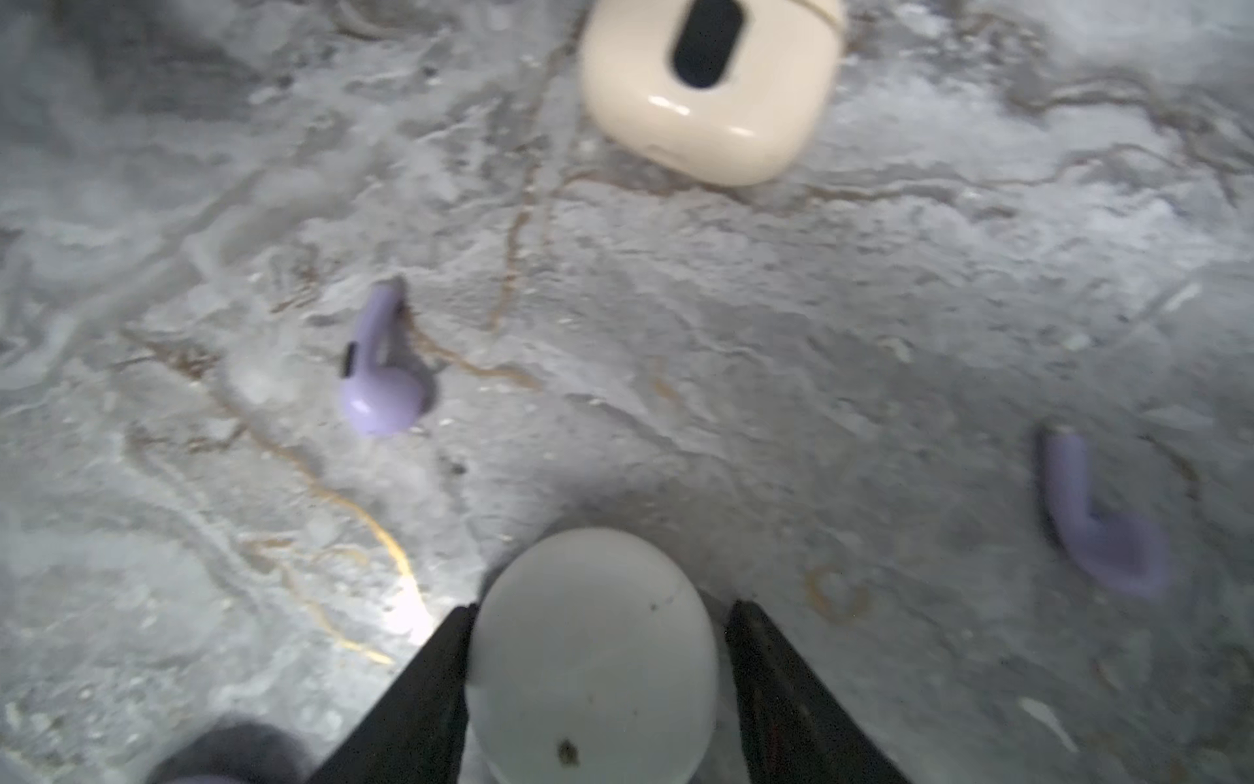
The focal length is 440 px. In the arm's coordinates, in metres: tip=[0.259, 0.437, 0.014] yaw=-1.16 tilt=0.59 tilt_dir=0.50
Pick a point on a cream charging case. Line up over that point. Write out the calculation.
Cream charging case: pixel (706, 89)
Spot straight below the gripper: (600, 620)
Error right in the image ≈ 0.022 m
Error up in the image ≈ 0.102 m
Image right, in the arm's axes = (cos(yaw), sin(yaw)) = (cos(-1.16), sin(-1.16)) = (0.399, -0.917)
Image up, in the arm's axes = (-sin(yaw), cos(yaw)) = (0.917, 0.399)
Move = error right * image right + error up * image up = 0.022 * (0.399, -0.917) + 0.102 * (0.917, 0.399) = (0.102, 0.021) m
Goal = tip + move = (0.259, 0.437) + (0.102, 0.021) = (0.361, 0.458) m
Length of the move = sqrt(0.102^2 + 0.021^2) = 0.104 m
Lined up already (within 0.02 m)? 0.104 >= 0.02, so no
